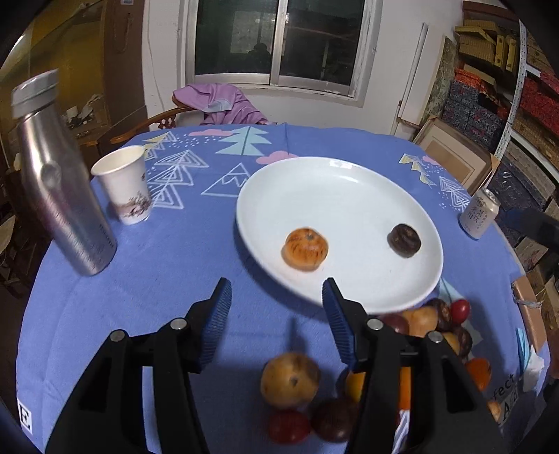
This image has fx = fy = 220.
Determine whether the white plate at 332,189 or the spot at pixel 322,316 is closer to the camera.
the spot at pixel 322,316
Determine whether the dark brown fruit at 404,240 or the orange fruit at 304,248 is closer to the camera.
the orange fruit
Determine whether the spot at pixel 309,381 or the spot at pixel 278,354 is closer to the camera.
the spot at pixel 309,381
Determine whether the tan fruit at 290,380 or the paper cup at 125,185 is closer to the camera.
the tan fruit
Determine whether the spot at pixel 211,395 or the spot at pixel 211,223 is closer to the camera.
the spot at pixel 211,395
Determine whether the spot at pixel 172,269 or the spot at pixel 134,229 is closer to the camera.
the spot at pixel 172,269
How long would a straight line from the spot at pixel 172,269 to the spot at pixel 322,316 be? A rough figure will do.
15 centimeters
